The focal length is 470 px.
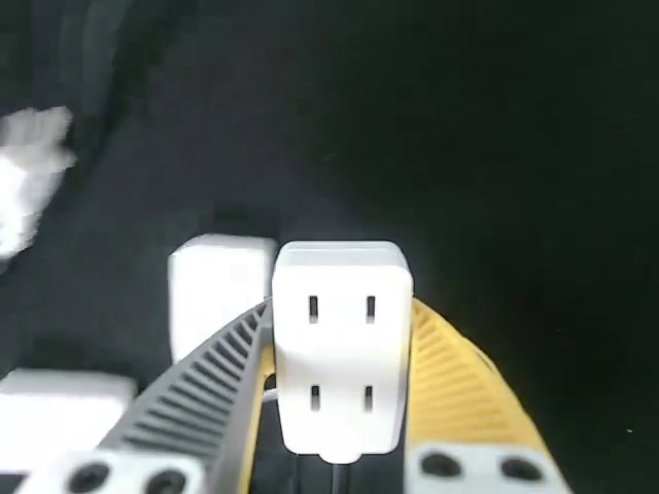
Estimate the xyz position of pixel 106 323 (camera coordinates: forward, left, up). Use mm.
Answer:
(180, 81, -32)

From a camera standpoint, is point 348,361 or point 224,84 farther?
point 224,84

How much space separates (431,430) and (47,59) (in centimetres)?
16.5

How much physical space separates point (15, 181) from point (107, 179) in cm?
2.8

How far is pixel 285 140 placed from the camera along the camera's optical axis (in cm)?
16.3

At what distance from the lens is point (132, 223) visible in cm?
17.1

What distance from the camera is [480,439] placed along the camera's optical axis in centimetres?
8.0

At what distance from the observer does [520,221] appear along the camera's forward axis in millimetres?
168

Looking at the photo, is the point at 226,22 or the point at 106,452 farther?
the point at 226,22

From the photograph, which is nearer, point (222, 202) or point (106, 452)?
point (106, 452)

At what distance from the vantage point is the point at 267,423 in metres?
0.188

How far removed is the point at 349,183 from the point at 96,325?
4.37 inches

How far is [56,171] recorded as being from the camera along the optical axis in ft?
0.527

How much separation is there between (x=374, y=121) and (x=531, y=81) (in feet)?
0.175

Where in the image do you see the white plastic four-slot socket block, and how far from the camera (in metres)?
(340, 351), 0.113 metres

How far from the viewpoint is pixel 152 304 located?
17.8cm

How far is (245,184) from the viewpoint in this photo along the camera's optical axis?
0.167 meters

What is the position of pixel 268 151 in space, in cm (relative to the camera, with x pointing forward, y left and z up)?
(16.4, 1.8, 3.1)
